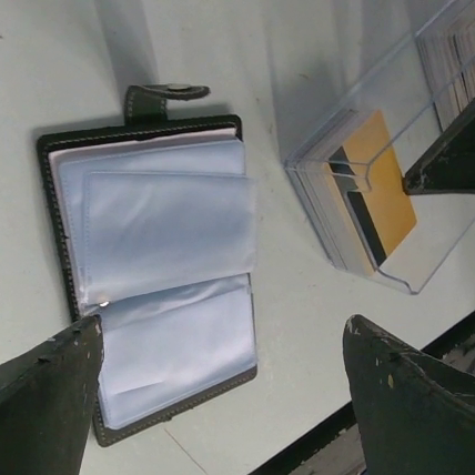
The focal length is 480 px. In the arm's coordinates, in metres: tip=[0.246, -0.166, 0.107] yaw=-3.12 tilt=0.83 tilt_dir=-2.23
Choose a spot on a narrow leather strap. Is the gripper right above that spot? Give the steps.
Narrow leather strap: pixel (147, 97)
Where the gripper would land: (113, 267)
Error right in the image: about 0.022 m
Error up in the image: about 0.077 m
Image right, in the arm's axes = (cos(yaw), sin(yaw)) = (cos(-3.12), sin(-3.12)) = (-1.000, -0.022)
Image up, in the arm's axes = (-sin(yaw), cos(yaw)) = (0.022, -1.000)
Move = error right * image right + error up * image up = 0.022 * (-1.000, -0.022) + 0.077 * (0.022, -1.000) = (-0.020, -0.077) m
Goal = tip + move = (0.246, -0.166) + (-0.020, -0.077) = (0.226, -0.243) m
Length of the move = sqrt((-0.020)^2 + (-0.077)^2) = 0.080 m
Lined up (within 0.02 m)? 0.080 >= 0.02, so no
